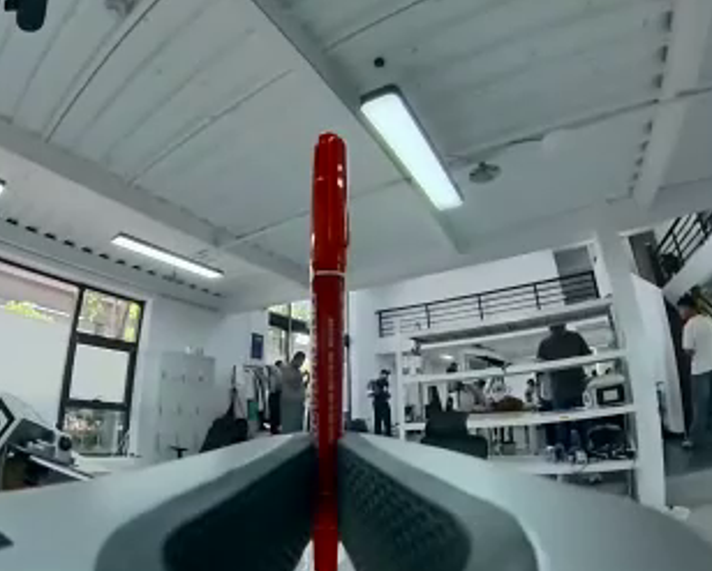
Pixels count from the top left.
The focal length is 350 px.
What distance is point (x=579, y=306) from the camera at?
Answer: 262.1 cm
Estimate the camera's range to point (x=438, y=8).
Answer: 134.2 cm
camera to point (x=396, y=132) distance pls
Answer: 165.6 cm
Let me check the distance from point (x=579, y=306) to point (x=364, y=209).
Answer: 197.0 cm
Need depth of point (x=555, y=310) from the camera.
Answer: 267.4 cm
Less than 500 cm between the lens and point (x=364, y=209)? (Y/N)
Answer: Y
